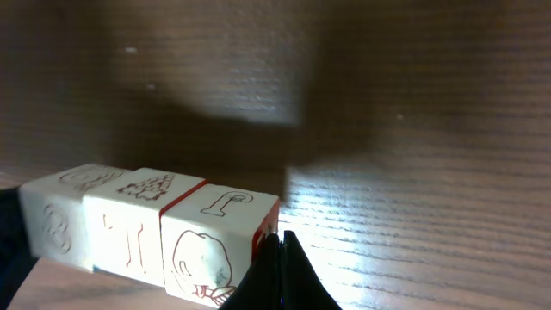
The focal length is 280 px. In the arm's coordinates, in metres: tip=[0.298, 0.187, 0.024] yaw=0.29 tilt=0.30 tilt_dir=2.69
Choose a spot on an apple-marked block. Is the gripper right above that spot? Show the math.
Apple-marked block: at (126, 203)
Where the gripper would land: (290, 213)
Offset right in the picture ≈ -0.044 m
Offset up in the picture ≈ 0.019 m
Picture right, in the arm's axes = (cos(yaw), sin(yaw)) = (cos(0.29), sin(0.29)) = (0.958, 0.286)
Picture up, in the arm's axes = (-sin(yaw), cos(yaw)) = (-0.286, 0.958)
Move = offset right * picture right + offset up * picture up = -0.044 * (0.958, 0.286) + 0.019 * (-0.286, 0.958) = (-0.048, 0.006) m
New position = tip + move = (0.298, 0.187) + (-0.048, 0.006) = (0.250, 0.193) m
Distance to move = sqrt((-0.048)^2 + 0.006^2) = 0.048 m
Lined up (within 0.02 m)? 0.048 >= 0.02, so no
